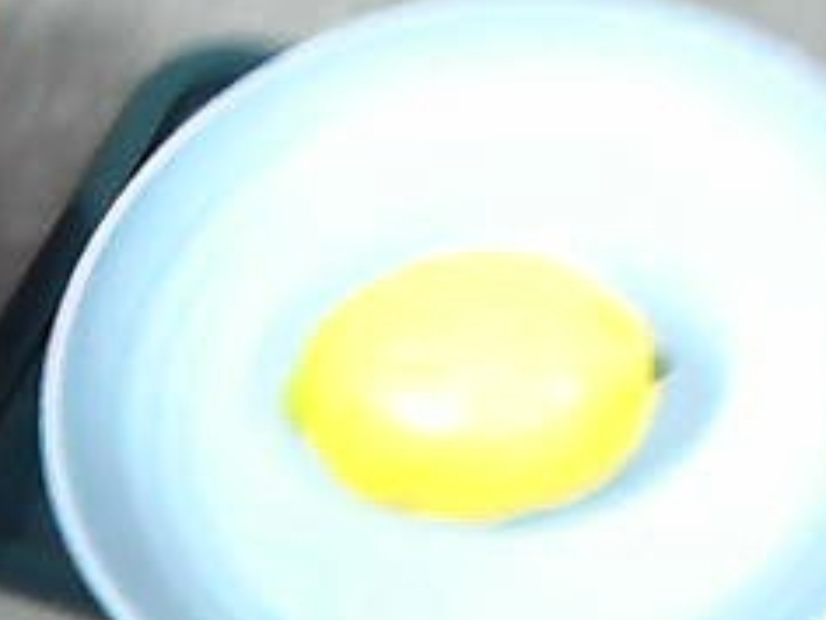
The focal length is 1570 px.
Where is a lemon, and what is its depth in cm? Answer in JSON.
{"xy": [481, 383], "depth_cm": 30.4}
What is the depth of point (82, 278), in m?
0.360
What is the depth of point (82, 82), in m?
0.439
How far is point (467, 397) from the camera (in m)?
0.304
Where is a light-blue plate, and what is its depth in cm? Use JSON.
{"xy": [631, 134], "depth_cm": 38.5}
